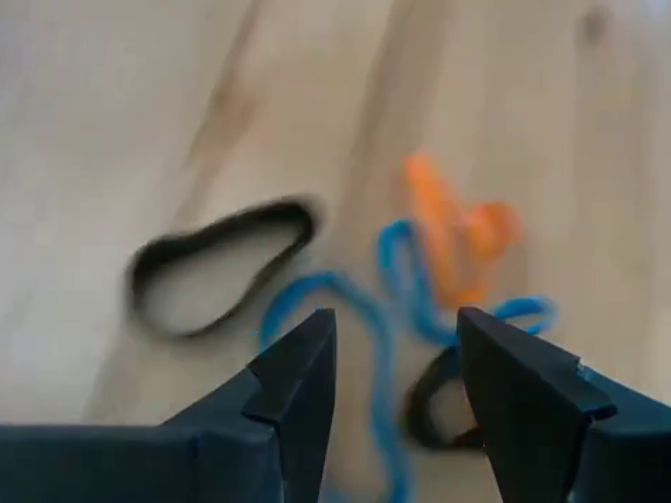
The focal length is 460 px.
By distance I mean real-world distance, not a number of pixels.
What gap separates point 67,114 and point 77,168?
17 millimetres

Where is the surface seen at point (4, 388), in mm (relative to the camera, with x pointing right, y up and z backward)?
(-79, -33, -110)

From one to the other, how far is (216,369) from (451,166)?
0.364 ft

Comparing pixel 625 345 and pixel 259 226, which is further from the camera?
pixel 625 345

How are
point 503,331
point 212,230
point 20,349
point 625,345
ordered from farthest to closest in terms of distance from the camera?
1. point 625,345
2. point 212,230
3. point 20,349
4. point 503,331

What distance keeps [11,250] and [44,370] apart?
0.105 ft

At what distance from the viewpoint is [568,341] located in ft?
0.554

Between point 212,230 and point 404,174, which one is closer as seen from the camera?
point 212,230

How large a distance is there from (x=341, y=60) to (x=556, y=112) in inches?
4.06

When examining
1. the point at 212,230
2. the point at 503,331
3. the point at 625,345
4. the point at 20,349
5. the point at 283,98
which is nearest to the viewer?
the point at 503,331

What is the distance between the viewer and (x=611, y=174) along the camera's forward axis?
0.662 ft

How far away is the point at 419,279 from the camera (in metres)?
0.153

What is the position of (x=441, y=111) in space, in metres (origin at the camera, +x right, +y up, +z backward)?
(0.042, 0.055, -0.177)

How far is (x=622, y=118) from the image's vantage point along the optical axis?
0.215 meters

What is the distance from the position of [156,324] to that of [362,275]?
6.3cm

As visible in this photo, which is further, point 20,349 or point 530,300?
point 530,300

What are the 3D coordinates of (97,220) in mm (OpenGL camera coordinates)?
(-65, 8, -126)

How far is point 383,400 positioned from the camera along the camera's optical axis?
13.9 centimetres

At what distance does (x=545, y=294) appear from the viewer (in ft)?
0.560

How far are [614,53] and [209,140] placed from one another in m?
0.211

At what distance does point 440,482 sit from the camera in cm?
13.8

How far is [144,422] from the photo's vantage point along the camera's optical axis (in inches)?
4.61

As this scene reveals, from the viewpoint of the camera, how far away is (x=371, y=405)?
0.137 m
